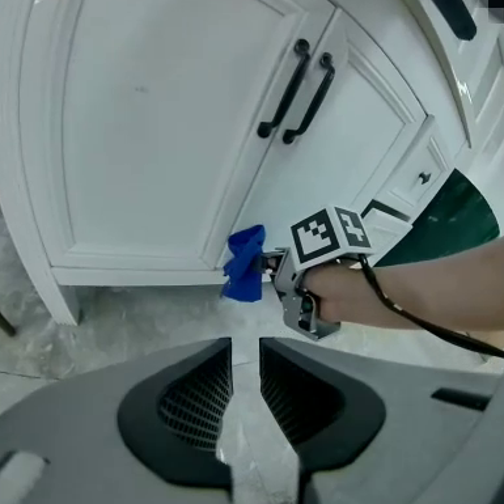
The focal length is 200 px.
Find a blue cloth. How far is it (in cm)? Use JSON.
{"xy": [242, 271], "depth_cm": 33.4}
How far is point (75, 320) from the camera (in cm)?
35.3
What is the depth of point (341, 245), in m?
0.20
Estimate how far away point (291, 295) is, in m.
0.26
